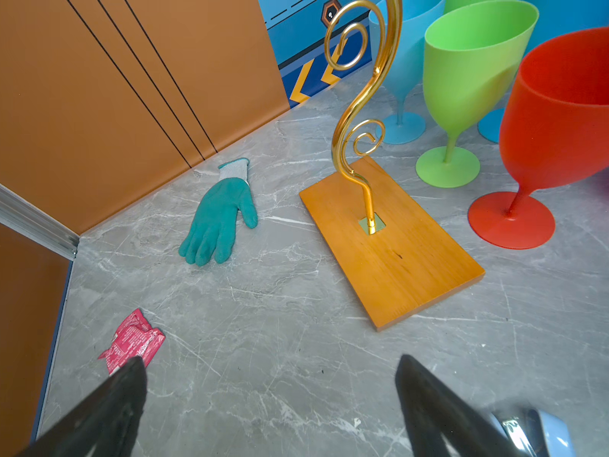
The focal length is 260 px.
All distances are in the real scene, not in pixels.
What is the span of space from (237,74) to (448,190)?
43.8 centimetres

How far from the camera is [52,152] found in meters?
0.439

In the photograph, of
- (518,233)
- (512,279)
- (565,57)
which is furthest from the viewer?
(518,233)

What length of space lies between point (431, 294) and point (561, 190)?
0.198 meters

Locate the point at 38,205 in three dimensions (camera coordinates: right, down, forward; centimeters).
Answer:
(-58.0, -4.7, 48.5)

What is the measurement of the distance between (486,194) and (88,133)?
2.191ft

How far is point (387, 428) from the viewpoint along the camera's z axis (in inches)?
9.72

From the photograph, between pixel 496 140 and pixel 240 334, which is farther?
pixel 496 140

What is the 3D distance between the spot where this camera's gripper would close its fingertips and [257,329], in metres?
0.243

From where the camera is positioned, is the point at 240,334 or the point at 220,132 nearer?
the point at 240,334

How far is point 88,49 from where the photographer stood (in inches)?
14.90

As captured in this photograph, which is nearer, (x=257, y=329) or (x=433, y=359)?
(x=433, y=359)

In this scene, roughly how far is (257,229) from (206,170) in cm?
22.1

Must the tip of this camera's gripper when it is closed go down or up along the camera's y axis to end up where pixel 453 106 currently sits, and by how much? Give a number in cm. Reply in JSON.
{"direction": "up", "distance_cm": 16.6}

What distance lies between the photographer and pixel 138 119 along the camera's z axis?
0.476 metres

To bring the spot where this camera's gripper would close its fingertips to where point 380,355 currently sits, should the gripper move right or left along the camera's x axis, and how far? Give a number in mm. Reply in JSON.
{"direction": "right", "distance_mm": 89}

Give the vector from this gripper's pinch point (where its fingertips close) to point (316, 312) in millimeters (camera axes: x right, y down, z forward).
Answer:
(25, 46, 222)

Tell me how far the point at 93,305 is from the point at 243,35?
53.9 cm

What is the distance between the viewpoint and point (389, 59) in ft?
0.628

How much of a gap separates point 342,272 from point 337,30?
1.614ft

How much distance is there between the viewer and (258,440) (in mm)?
260

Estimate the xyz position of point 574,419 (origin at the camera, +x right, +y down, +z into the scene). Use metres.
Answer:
(0.205, 0.137, 0.230)

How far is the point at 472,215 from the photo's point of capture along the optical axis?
0.337 metres

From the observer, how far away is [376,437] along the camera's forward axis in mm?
245

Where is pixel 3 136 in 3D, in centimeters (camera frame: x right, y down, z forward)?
(-54.1, -15.5, 39.0)

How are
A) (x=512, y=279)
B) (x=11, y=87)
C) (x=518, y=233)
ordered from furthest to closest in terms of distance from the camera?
1. (x=11, y=87)
2. (x=518, y=233)
3. (x=512, y=279)

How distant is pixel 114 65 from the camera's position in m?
0.406
